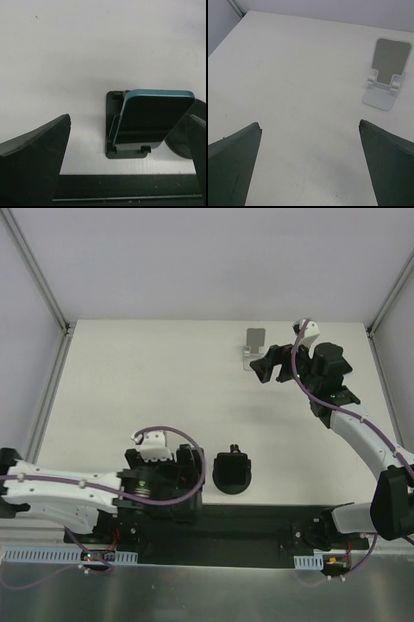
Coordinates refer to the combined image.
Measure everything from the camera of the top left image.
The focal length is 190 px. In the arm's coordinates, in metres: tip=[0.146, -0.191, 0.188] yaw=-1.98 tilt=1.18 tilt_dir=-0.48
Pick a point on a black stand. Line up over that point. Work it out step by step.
Black stand: at (112, 148)
Where the gripper would land: (114, 132)
Offset right in the image: about 0.002 m
Offset up in the image: about -0.018 m
Image right, in the arm's axes = (cos(yaw), sin(yaw)) = (cos(-1.98), sin(-1.98)) = (-0.398, -0.917)
Image up, in the arm's axes = (-sin(yaw), cos(yaw)) = (0.917, -0.398)
Move = offset right * image right + offset up * image up = 0.002 * (-0.398, -0.917) + (-0.018) * (0.917, -0.398) = (-0.017, 0.005) m
New position = tip + move = (0.146, -0.191) + (-0.017, 0.005) = (0.129, -0.186) m
Distance to move = sqrt((-0.017)^2 + 0.005^2) = 0.018 m
Lined up before moving (within 0.02 m)? 0.018 < 0.02, so yes
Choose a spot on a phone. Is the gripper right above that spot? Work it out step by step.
Phone: at (155, 115)
Where the gripper would land: (114, 132)
Offset right in the image: about 0.041 m
Offset up in the image: about 0.016 m
Image right, in the arm's axes = (cos(yaw), sin(yaw)) = (cos(-1.98), sin(-1.98)) = (-0.398, -0.917)
Image up, in the arm's axes = (-sin(yaw), cos(yaw)) = (0.917, -0.398)
Move = offset right * image right + offset up * image up = 0.041 * (-0.398, -0.917) + 0.016 * (0.917, -0.398) = (-0.002, -0.044) m
New position = tip + move = (0.146, -0.191) + (-0.002, -0.044) = (0.144, -0.235) m
Distance to move = sqrt((-0.002)^2 + (-0.044)^2) = 0.044 m
Lined up (within 0.02 m)? 0.044 >= 0.02, so no
